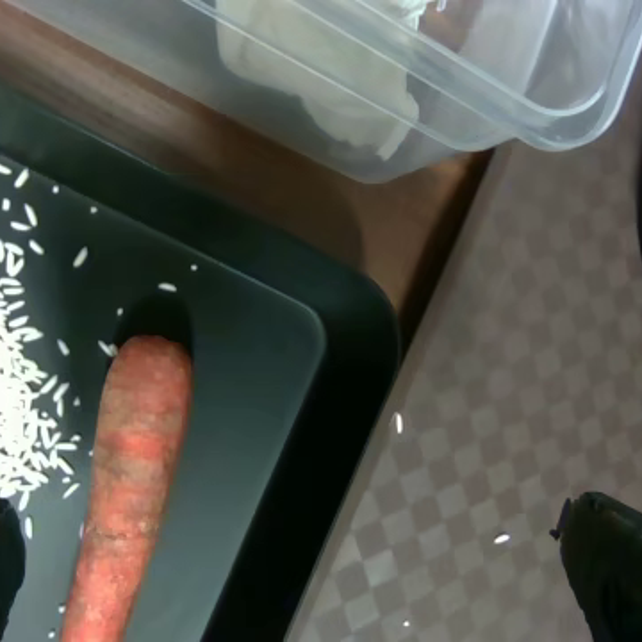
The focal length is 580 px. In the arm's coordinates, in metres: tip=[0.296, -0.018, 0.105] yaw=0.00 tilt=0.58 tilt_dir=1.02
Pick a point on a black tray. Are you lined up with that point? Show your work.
Black tray: at (293, 336)
Where the gripper would land: (190, 437)
Gap right in the image: about 0.041 m
Gap up in the image: about 0.032 m
Image right, in the arm's axes = (cos(yaw), sin(yaw)) = (cos(0.00), sin(0.00)) = (1.000, 0.000)
Image up, in the arm's axes = (-sin(yaw), cos(yaw)) = (0.000, 1.000)
Move = gap right * image right + gap up * image up = 0.041 * (1.000, 0.000) + 0.032 * (0.000, 1.000) = (0.041, 0.032) m
Target = tip + move = (0.296, -0.018) + (0.041, 0.032) = (0.337, 0.014) m
Distance to move = sqrt(0.041^2 + 0.032^2) = 0.052 m
Lined up (within 0.02 m)? 0.052 >= 0.02, so no
